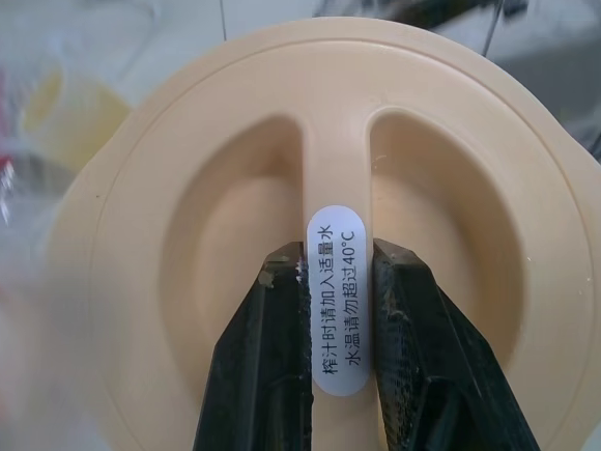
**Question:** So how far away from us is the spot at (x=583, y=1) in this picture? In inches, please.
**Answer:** approx. 13.0 inches

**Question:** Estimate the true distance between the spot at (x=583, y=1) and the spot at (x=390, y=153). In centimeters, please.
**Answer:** approx. 33.9 centimeters

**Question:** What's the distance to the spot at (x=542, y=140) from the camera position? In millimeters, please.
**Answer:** approx. 102 millimeters

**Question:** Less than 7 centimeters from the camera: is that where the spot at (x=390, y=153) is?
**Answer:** nope

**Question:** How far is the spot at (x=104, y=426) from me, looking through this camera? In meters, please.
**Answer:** approx. 0.096 meters

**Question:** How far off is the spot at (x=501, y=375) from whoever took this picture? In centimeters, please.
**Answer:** approx. 6.2 centimeters

